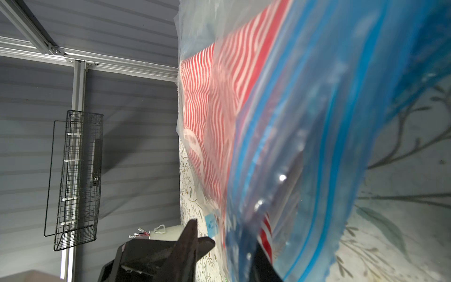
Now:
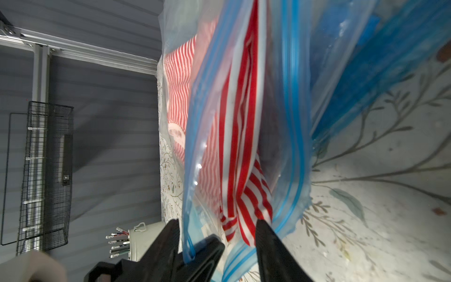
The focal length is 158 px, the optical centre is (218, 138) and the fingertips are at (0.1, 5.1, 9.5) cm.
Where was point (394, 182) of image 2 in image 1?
[447, 206]
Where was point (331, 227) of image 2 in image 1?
[360, 255]
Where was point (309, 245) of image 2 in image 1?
[332, 274]
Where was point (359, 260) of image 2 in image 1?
out of view
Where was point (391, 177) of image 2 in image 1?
[443, 199]
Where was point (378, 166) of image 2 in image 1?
[424, 183]
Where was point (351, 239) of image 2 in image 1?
[388, 275]
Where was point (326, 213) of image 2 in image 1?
[353, 236]
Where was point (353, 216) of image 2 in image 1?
[389, 245]
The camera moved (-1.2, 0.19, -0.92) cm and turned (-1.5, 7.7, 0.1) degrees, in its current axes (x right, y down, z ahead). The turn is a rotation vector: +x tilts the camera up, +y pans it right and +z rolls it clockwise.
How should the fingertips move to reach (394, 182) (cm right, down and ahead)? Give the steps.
In image 1: (447, 206)
Lens distortion: small
With the camera's turn undone = (447, 206) rotated by (1.5, -7.7, -0.1) degrees = (390, 191)
Disparity in y = 191 - 182 = 9 px, too small to triangulate
Estimated depth ~ 9.5 cm
Right of the camera = (x - centre x) * depth / focal length = (394 - 218) * 9.5 / 158 = 10.6 cm
Down from the camera = (y - centre y) * depth / focal length = (182 - 138) * 9.5 / 158 = 2.6 cm
Offset = (right, down, depth) - fingertips = (10.6, 2.6, 9.5) - (0.1, 5.1, 9.5) = (10.5, -2.5, 0.0) cm
Would the fingertips close on that exact spot? no
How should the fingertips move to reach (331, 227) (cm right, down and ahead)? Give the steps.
In image 1: (360, 255)
Lens distortion: small
With the camera's turn undone = (360, 255) rotated by (1.5, -7.7, -0.1) degrees = (324, 237)
Disparity in y = 237 - 227 = 10 px
Pixels from centre = 237 - 138 = 99 px
Depth = (focal length * move down - pixels from centre * move ahead) / disparity = (158 * 0.19 - 99 * (-0.92)) / 10 = (30.02 - (-91.08)) / 10 = 121.1 / 10 = 12.1 cm
Right of the camera ~ 8.7 cm
Down from the camera ~ 6.3 cm
Offset = (right, down, depth) - fingertips = (8.7, 6.3, 12.1) - (0.1, 5.1, 9.5) = (8.6, 1.2, 2.6) cm
Would the fingertips close on that exact spot? no
